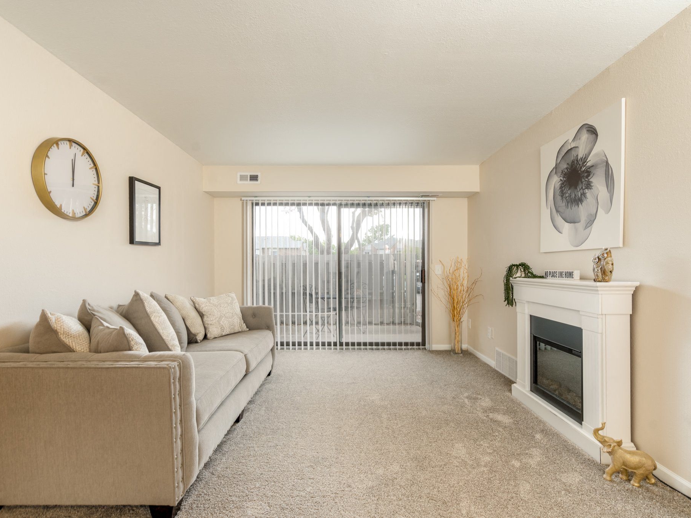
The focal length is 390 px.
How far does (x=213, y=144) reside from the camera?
13.6ft

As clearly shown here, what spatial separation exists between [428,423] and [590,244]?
5.66 ft

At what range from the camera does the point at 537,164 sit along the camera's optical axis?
11.5 feet

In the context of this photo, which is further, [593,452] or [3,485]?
[593,452]

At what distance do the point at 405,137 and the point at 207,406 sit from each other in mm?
3036

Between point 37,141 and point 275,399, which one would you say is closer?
point 37,141

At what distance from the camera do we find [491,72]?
2637 millimetres

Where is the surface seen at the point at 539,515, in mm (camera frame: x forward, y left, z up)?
(1861, -916, -1210)

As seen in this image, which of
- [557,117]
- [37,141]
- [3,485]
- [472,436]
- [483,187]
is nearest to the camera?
[3,485]

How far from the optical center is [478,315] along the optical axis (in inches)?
200

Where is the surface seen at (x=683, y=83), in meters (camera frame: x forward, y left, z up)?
(2.05, -1.75, 0.91)

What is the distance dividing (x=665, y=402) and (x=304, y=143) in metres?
3.53

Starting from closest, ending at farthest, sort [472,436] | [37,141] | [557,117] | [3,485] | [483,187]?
[3,485]
[37,141]
[472,436]
[557,117]
[483,187]

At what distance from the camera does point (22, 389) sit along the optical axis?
1698 mm

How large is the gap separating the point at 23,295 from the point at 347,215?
392 centimetres

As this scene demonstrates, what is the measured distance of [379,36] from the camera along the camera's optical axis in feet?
7.20

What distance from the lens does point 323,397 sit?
11.4 feet

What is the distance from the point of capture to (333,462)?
2.34m

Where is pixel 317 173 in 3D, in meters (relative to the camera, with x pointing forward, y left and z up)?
(5.10, 0.37, 1.11)

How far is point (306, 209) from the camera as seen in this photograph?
5.52 m

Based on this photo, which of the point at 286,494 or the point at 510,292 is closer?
the point at 286,494

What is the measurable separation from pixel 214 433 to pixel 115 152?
2256 millimetres

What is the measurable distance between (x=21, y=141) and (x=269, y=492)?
2337mm
